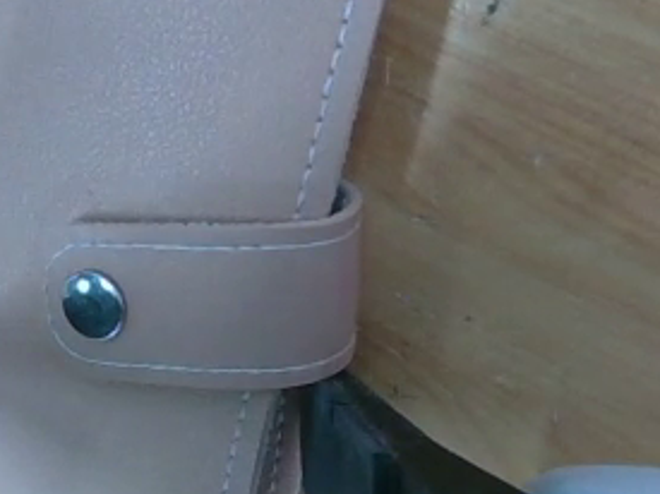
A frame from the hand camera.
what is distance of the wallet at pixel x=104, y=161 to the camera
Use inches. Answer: about 5.0 in
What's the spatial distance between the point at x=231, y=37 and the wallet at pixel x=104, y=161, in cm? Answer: about 2.3 cm
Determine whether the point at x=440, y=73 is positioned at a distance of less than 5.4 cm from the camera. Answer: nope
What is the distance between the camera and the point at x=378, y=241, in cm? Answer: about 14.4 cm
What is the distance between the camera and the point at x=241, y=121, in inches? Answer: about 4.8 in
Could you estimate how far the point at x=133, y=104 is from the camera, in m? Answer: about 0.125 m
